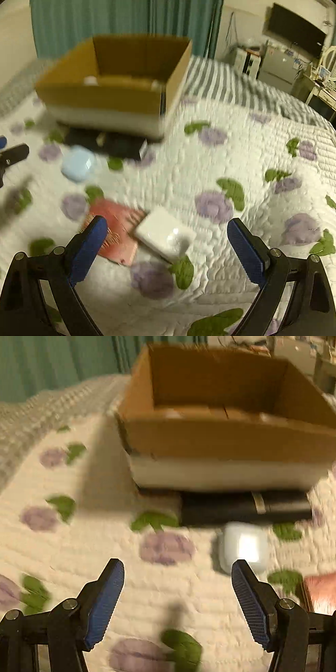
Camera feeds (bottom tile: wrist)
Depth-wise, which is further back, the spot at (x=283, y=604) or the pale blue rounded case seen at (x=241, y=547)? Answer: The pale blue rounded case seen at (x=241, y=547).
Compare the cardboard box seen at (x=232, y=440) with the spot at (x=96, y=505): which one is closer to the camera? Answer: The cardboard box seen at (x=232, y=440).
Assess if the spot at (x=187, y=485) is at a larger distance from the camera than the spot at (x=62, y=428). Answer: No.
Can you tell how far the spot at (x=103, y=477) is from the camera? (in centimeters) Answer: 24.4 cm.
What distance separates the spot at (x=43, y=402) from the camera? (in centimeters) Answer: 43.9 cm.
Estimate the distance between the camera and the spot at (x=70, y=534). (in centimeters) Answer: 19.3 cm.
